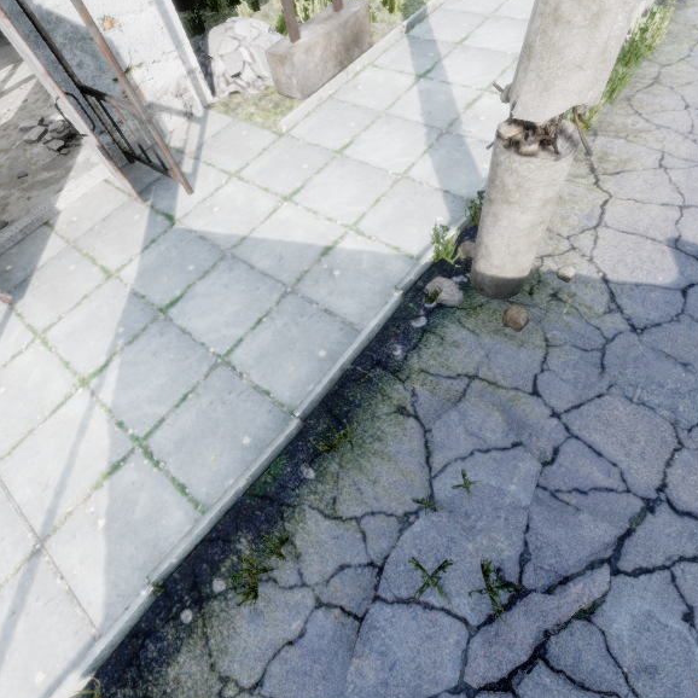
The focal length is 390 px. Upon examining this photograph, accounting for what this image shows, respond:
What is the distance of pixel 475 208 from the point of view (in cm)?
392

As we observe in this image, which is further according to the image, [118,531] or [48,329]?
[48,329]

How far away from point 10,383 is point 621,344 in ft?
18.9

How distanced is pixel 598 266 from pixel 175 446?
4.14 meters

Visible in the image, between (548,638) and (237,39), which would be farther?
(237,39)

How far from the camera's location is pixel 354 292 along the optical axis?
3855 mm

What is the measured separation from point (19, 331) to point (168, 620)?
3.55 meters

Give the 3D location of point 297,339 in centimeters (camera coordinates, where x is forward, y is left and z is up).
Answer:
(368, 49, 9)

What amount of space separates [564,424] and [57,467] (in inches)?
167

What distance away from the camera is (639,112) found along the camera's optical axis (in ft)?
14.9

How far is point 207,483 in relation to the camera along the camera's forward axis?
3128mm

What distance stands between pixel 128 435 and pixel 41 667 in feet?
5.29

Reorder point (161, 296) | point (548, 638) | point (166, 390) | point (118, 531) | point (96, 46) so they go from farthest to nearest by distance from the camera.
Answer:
point (96, 46), point (161, 296), point (166, 390), point (118, 531), point (548, 638)

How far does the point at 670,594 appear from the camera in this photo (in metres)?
2.38

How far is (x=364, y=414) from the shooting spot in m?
3.22

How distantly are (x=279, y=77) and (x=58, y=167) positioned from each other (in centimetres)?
356

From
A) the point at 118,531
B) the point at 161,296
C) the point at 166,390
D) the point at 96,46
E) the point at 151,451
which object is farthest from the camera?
the point at 96,46

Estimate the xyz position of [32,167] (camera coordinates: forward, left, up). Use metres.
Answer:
(5.82, 4.85, 2.78)

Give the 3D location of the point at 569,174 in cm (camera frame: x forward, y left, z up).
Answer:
(422, -242, 192)

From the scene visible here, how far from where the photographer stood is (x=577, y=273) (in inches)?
141

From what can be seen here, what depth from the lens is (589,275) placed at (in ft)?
11.7

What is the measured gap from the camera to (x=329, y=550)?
9.08 ft

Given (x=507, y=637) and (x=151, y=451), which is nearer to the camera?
(x=507, y=637)
